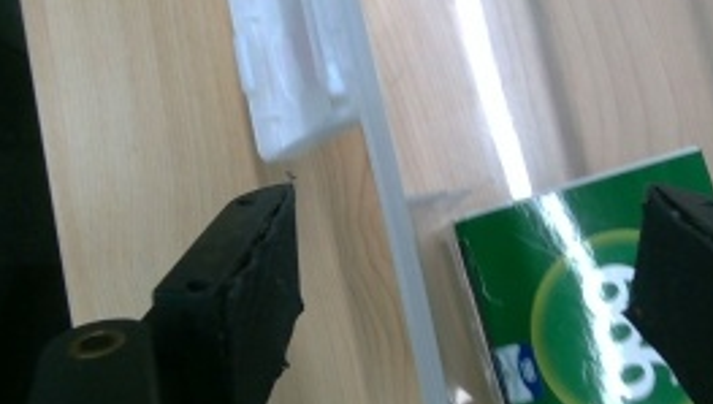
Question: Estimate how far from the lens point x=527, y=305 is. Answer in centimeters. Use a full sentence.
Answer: Seen from the camera, point x=527, y=305 lies at a depth of 15.8 cm.

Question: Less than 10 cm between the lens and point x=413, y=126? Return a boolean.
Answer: False

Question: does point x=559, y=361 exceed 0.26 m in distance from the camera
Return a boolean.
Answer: False

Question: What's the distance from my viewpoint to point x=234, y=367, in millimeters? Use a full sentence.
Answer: Relative to the camera, point x=234, y=367 sits at a depth of 72 mm.

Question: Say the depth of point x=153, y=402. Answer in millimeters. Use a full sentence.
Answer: The distance between the lens and point x=153, y=402 is 59 mm.

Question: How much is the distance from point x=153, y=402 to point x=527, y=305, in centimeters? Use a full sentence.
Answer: The distance separating point x=153, y=402 and point x=527, y=305 is roughly 11.9 cm.

